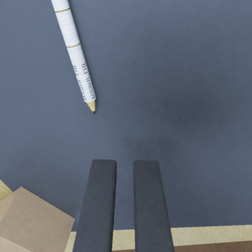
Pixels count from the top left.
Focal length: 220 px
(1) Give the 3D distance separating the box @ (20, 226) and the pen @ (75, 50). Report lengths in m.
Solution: 0.183
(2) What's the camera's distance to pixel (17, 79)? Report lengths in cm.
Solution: 15.1
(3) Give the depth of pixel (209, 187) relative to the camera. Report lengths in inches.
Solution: 7.8
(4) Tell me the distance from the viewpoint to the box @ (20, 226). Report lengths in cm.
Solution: 21.5
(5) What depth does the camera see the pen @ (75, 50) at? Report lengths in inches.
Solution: 4.9
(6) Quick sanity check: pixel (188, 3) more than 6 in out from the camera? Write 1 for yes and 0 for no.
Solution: 0
